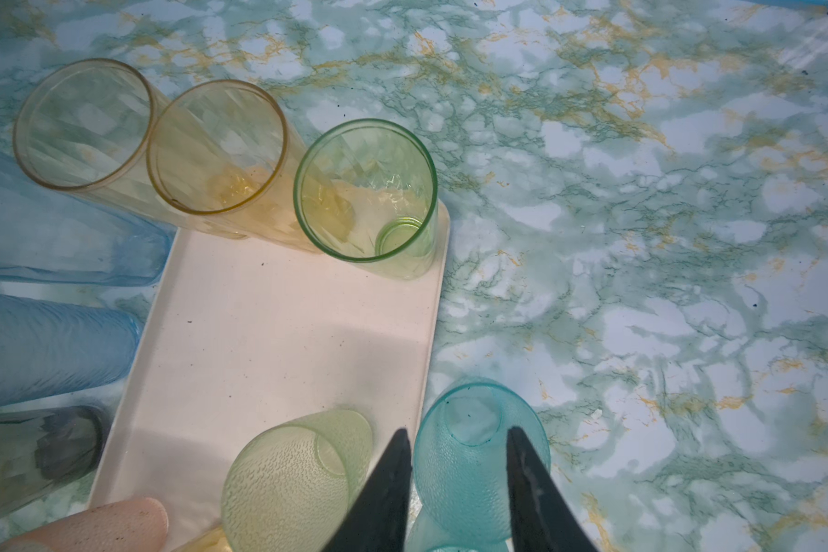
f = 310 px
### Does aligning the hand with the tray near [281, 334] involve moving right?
No

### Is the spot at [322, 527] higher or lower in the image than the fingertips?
Lower

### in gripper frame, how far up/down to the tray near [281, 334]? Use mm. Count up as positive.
-97

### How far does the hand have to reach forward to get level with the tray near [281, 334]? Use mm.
177

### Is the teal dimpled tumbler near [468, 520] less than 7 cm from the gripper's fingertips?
No

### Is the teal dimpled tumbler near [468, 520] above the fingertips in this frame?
No

